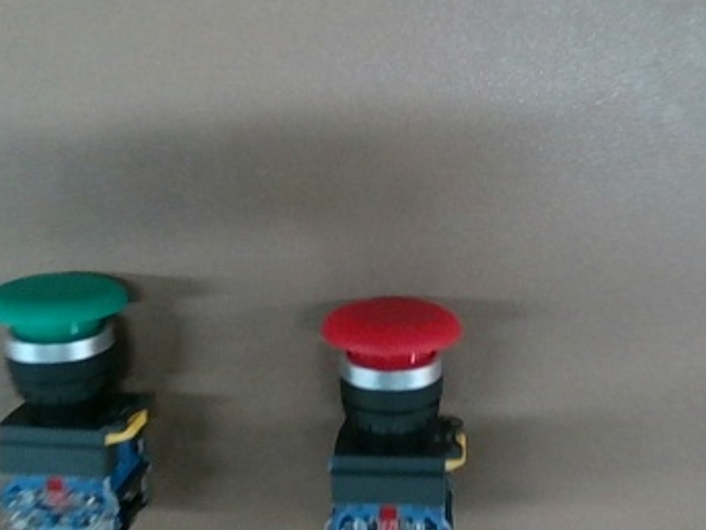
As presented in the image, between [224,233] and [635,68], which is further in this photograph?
[224,233]

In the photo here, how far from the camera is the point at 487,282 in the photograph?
0.238 m

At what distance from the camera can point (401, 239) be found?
0.786 feet

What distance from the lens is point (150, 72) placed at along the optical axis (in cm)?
24.0

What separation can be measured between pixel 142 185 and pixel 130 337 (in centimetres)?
4.8

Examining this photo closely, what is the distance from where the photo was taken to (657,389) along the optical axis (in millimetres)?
237

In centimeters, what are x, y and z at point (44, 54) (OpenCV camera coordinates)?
(-8.8, -6.0, 24.3)

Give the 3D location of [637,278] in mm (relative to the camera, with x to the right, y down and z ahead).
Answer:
(85, 4, 232)

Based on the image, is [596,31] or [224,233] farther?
[224,233]

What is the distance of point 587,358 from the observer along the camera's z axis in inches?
9.38

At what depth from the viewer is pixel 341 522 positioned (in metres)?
0.227

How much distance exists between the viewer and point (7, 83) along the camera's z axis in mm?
246

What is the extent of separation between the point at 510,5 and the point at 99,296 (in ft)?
0.468

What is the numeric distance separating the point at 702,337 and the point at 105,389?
7.15 inches

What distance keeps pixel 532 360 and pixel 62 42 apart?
167 millimetres

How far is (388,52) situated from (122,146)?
0.083 metres

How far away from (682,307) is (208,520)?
0.168 metres

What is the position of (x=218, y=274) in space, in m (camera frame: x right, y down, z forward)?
(-0.041, 0.003, 0.248)

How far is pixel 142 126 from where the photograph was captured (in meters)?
0.243

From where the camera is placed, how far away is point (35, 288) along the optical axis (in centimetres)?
23.9
